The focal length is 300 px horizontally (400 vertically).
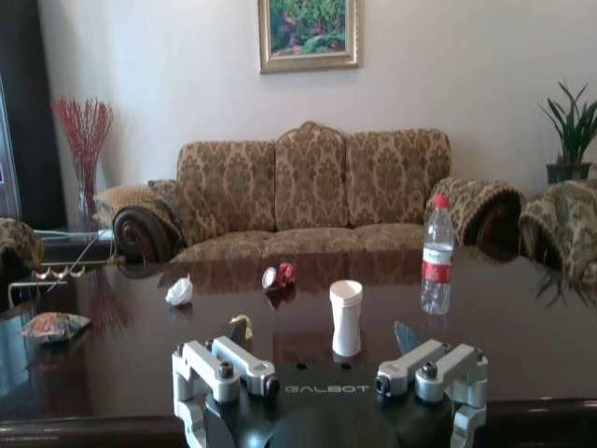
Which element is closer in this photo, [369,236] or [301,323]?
[301,323]

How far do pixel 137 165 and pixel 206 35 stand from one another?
0.998 m

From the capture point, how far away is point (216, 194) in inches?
87.25

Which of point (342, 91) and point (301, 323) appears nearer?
point (301, 323)

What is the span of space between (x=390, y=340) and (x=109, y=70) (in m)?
2.824

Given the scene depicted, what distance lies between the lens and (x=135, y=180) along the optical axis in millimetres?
2577

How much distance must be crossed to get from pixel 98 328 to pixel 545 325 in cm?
100.0

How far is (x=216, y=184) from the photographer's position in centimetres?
222.2

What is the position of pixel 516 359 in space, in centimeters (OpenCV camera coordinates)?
(37.4, 17.1, 52.2)

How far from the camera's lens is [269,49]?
7.915ft

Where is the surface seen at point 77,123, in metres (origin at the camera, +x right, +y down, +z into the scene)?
(-1.753, -0.619, 2.350)

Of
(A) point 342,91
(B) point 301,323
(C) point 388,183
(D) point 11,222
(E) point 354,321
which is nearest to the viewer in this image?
(E) point 354,321

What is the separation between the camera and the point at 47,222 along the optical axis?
2.442m

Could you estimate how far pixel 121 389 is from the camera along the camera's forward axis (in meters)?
0.505

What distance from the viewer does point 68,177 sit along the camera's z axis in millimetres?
2614

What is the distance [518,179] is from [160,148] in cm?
295.4

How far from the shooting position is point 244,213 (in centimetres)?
220.5

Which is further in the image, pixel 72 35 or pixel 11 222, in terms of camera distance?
pixel 72 35

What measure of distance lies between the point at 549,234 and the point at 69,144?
3.148 m

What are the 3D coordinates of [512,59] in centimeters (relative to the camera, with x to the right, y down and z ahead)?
(165.8, -100.0, 235.8)

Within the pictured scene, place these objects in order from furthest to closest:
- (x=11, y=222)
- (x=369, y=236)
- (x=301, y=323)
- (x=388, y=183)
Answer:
(x=388, y=183) → (x=369, y=236) → (x=11, y=222) → (x=301, y=323)

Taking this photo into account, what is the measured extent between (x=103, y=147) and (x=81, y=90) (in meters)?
0.387

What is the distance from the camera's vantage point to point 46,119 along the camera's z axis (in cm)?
245.3
